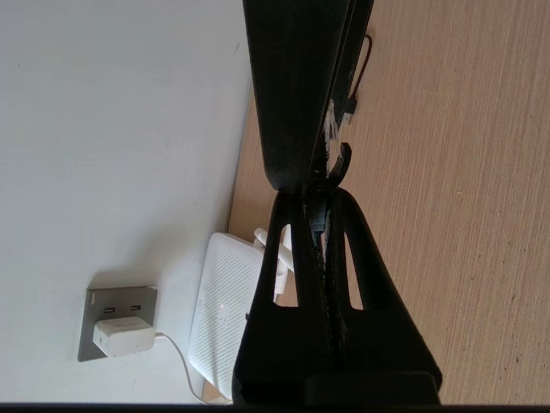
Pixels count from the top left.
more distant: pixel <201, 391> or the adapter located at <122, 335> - Pixel <201, 391>.
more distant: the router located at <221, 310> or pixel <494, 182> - The router located at <221, 310>.
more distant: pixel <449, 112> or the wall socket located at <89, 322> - The wall socket located at <89, 322>.
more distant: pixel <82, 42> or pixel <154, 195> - Pixel <154, 195>.
